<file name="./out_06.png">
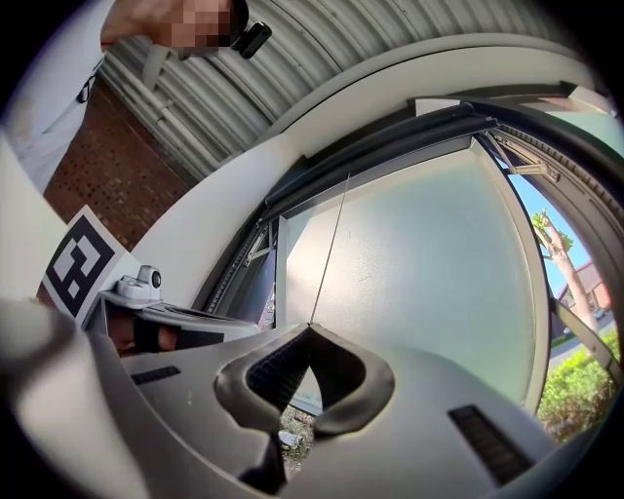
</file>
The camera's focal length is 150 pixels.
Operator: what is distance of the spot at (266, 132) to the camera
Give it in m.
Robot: Approximately 1.069 m
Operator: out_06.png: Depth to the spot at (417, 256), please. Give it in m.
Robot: Approximately 0.335 m
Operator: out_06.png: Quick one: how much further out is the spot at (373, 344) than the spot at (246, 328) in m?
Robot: Approximately 0.225 m
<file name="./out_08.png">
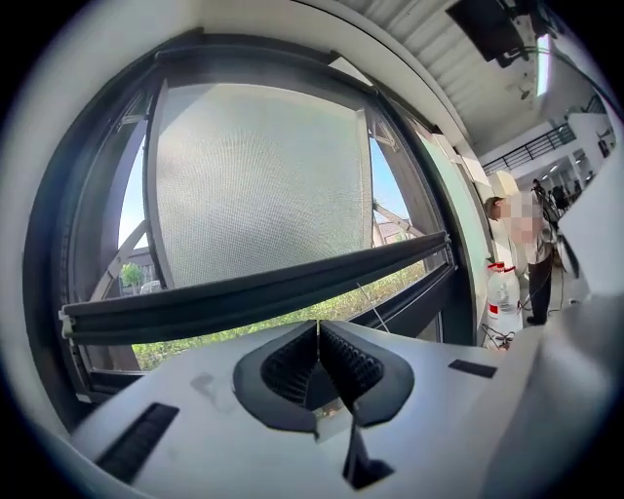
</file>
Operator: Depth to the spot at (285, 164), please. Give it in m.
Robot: Approximately 0.457 m
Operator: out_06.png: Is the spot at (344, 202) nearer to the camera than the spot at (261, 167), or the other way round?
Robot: The spot at (344, 202)
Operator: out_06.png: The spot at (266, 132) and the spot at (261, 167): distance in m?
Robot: Approximately 0.683 m
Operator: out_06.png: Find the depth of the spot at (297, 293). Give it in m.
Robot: Approximately 0.545 m
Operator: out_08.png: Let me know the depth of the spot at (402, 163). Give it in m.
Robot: Approximately 0.455 m
